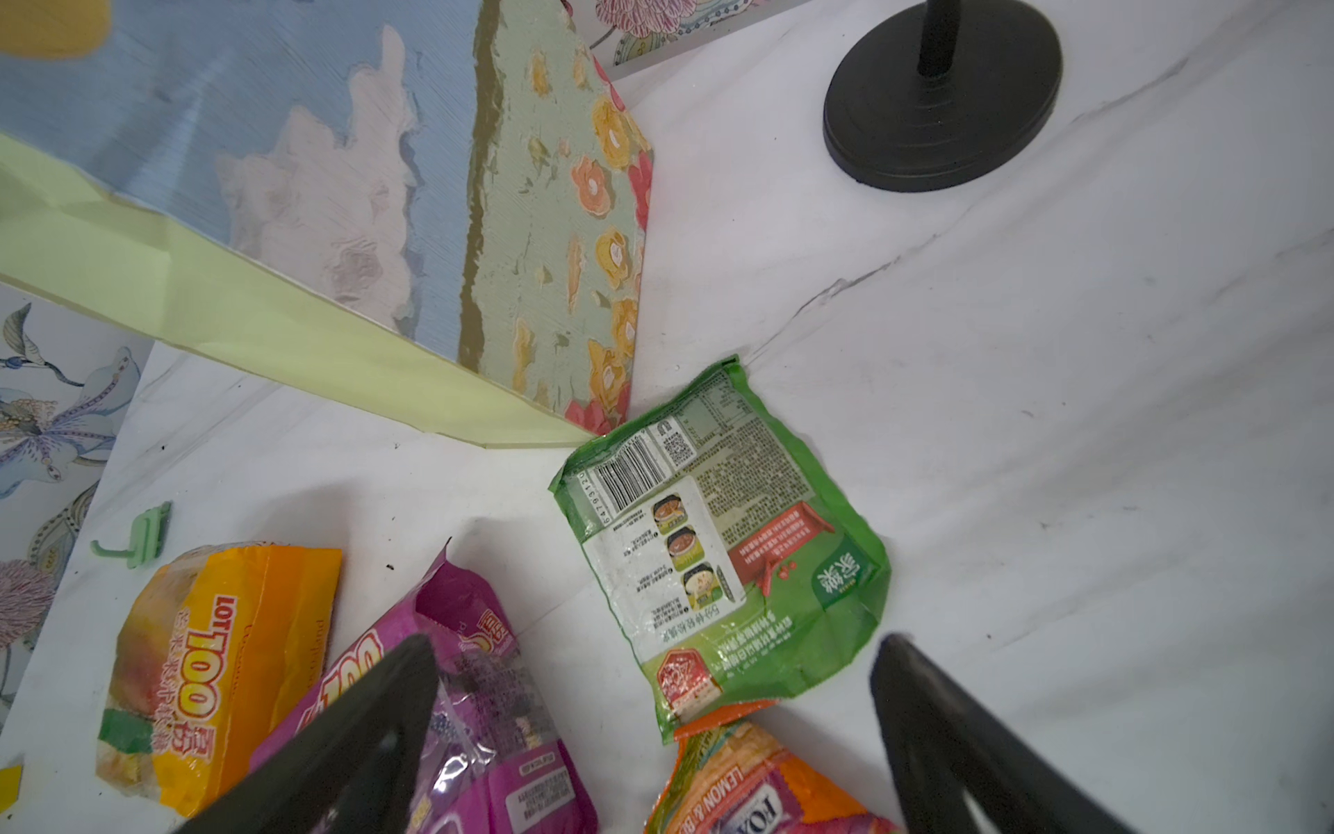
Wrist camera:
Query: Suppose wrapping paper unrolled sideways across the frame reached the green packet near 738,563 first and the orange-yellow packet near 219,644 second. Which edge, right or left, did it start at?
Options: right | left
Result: right
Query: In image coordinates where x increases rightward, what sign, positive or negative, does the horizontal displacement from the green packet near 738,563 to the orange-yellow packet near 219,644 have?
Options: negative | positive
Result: negative
